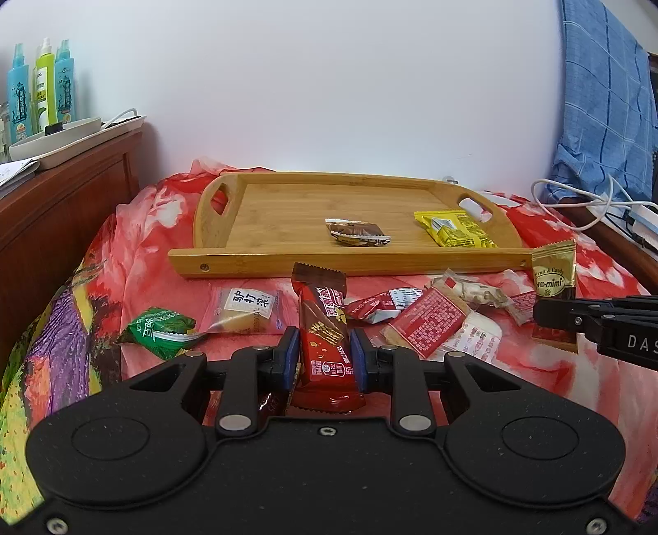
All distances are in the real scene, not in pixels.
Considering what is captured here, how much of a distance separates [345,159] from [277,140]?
142 mm

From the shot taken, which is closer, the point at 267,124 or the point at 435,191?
the point at 435,191

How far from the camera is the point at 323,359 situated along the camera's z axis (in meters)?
0.130

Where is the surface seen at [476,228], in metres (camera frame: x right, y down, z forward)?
(0.172, -0.035, 0.324)

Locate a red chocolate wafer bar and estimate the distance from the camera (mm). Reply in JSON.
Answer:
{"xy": [324, 329], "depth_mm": 146}

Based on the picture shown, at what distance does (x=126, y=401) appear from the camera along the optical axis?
0.058 m

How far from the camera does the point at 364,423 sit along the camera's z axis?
0.062 m

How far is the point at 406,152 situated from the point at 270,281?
482 millimetres

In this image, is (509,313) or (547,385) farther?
(509,313)

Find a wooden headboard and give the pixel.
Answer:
(61, 205)

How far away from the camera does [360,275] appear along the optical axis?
0.271 meters

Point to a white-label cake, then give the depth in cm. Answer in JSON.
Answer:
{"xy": [246, 309], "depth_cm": 19.6}

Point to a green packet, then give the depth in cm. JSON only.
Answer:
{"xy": [163, 331], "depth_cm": 17.4}

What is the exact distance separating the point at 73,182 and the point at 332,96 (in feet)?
1.546

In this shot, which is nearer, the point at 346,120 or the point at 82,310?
the point at 82,310

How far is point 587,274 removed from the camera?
313 mm

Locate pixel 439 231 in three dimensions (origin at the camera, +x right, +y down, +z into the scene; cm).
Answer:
(12.3, -3.1, 32.1)

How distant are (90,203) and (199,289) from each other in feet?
0.862

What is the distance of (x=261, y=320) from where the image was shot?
19.7 cm

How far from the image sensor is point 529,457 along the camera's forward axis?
4.1cm

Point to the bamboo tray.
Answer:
[287, 263]

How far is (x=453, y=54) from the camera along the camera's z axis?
499 millimetres
